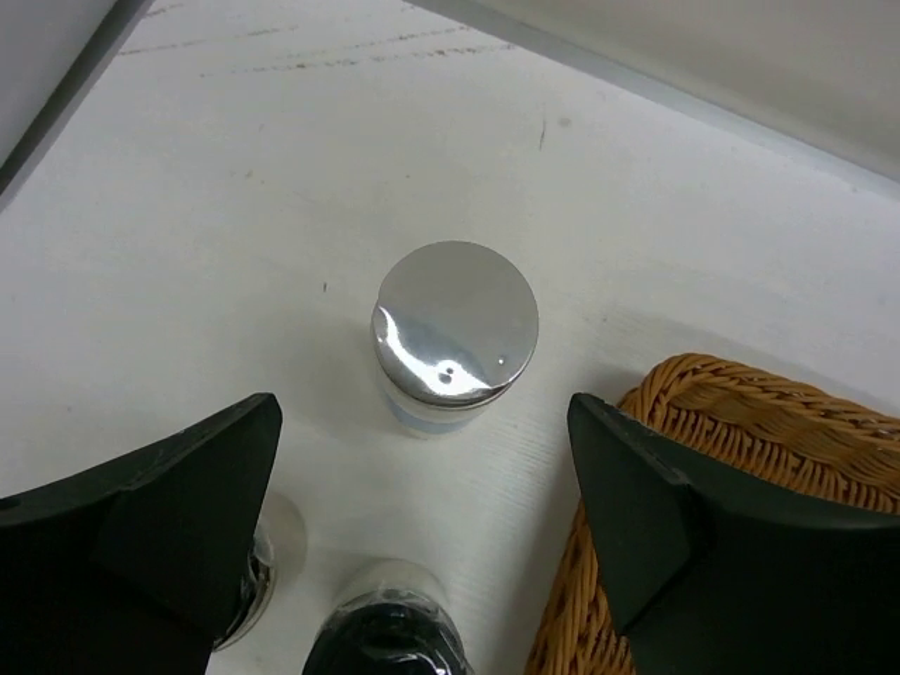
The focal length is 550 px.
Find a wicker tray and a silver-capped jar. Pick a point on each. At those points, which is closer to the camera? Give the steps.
Wicker tray: at (817, 443), depth ≈ 30.5 cm
Silver-capped jar: at (454, 317), depth ≈ 18.8 cm
Compare the depths: 18.8 < 30.5
Closer to the camera: silver-capped jar
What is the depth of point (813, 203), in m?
0.382
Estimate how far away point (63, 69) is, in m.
0.370
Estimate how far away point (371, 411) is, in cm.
32.5
